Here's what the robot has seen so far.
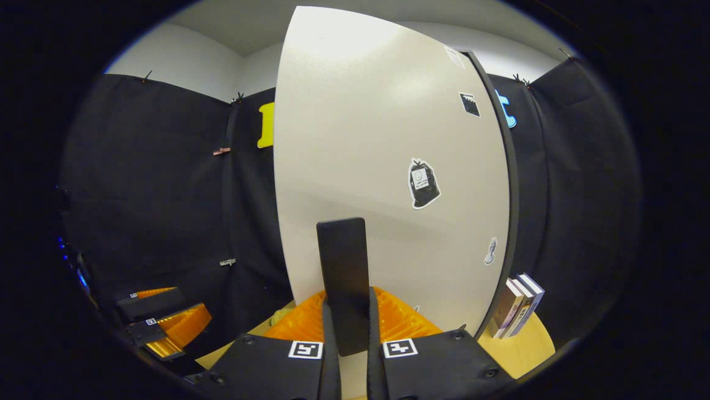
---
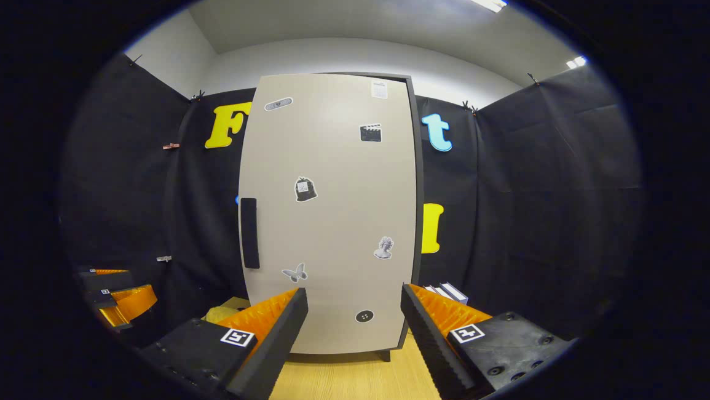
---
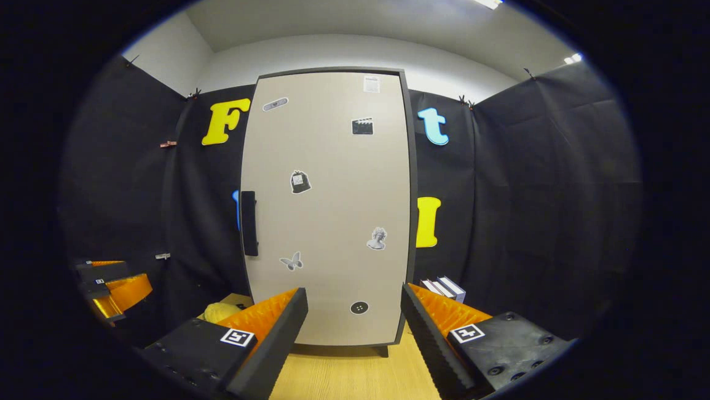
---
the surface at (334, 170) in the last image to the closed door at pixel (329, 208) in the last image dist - 8.6 cm
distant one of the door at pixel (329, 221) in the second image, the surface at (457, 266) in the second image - the surface at (457, 266) in the second image
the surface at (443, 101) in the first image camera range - 15.6 cm
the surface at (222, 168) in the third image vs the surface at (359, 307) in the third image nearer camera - the surface at (359, 307) in the third image
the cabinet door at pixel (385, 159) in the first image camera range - 14.1 cm
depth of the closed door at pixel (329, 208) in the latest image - 37.6 cm
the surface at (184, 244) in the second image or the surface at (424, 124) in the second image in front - the surface at (184, 244) in the second image
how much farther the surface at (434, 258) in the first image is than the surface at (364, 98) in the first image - 2.4 cm
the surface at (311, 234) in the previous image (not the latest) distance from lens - 34.7 cm
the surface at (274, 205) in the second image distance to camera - 33.4 cm
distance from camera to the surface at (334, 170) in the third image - 37.9 cm
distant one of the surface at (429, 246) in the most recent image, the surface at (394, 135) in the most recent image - the surface at (429, 246) in the most recent image
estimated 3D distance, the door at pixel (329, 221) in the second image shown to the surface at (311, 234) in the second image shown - 4.2 cm
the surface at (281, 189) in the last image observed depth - 36.7 cm
